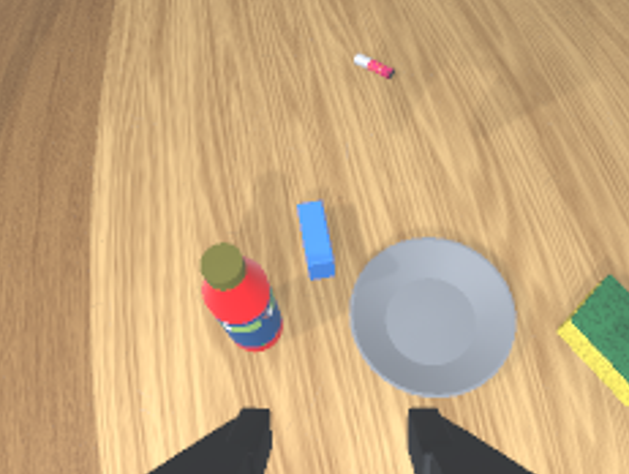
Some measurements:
A straight line from the plate at x=431, y=317 to the block at x=317, y=241 would be 123 millimeters long.
The photo places the plate at x=431, y=317 at a depth of 434 millimeters.
Between the bottle at x=240, y=298 and the battery at x=374, y=66, the more distant from the lens is the battery.
For the surface at x=355, y=260 versus the surface at x=494, y=4, the deeper object is the surface at x=494, y=4.
The camera is separated from the block at x=317, y=241 by 442 millimeters.
The direct distance between the battery at x=374, y=66 and the surface at x=499, y=284 works out to 306 millimeters.
